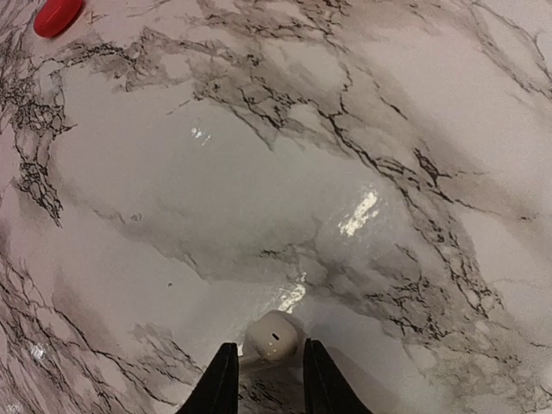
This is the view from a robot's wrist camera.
### how far away is the point at (47, 221) from the camera in this shot
Maybe 13.7 cm.

### Distance between the point at (352, 58) and the point at (40, 325) please
Best guess: 21.5 cm.

### What's the distance from my viewpoint to the point at (499, 350)?
Approximately 8.2 cm.

### Straight-line distance, the point at (398, 389) to the point at (440, 165)?
Just about 8.7 cm.

### From the camera's point of view, which is nearer: the point at (440, 165) or the point at (40, 325)?
The point at (440, 165) is nearer the lens.

### which is nearer, the point at (352, 58) or the point at (471, 264)
It looks like the point at (471, 264) is nearer.

